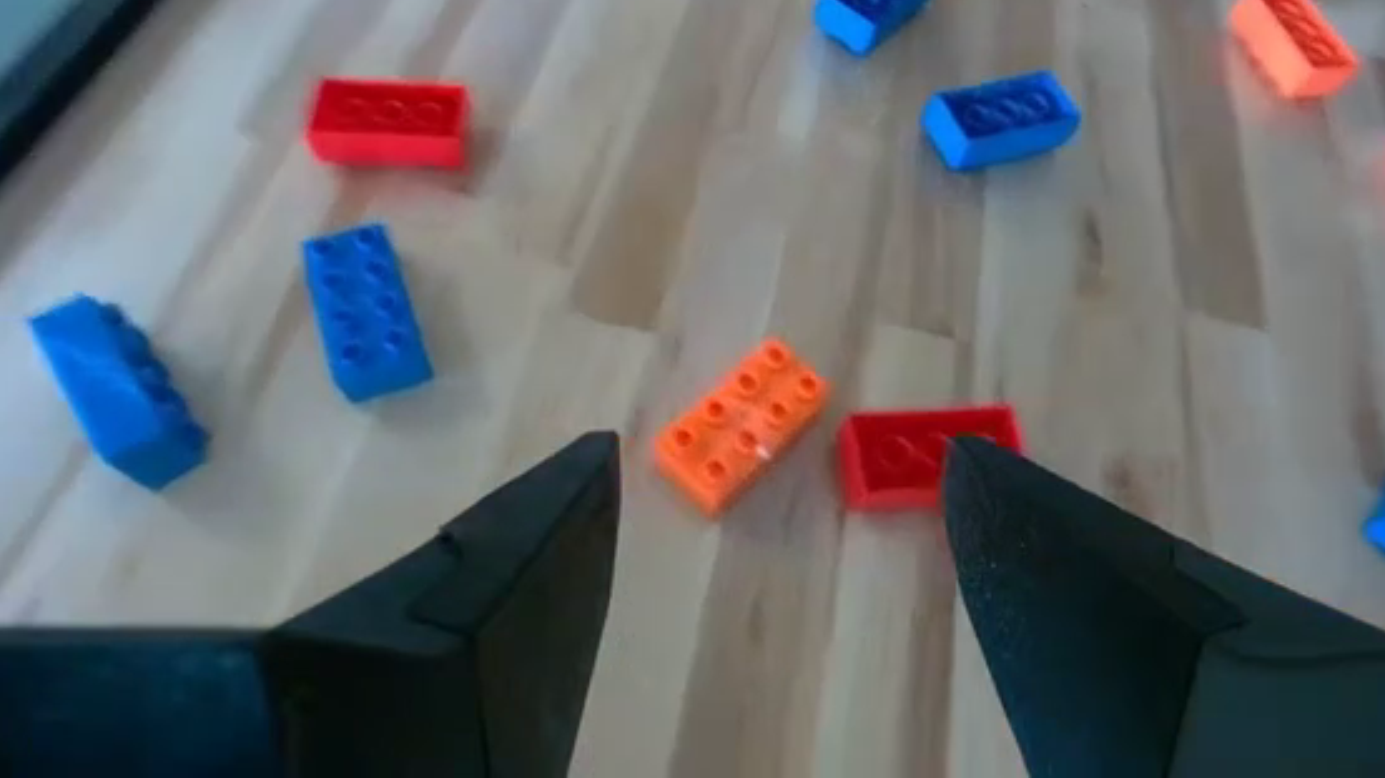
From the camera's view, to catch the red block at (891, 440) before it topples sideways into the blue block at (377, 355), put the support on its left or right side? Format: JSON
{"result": "left"}
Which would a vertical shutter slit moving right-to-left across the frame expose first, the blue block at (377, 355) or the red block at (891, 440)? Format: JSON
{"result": "the red block"}
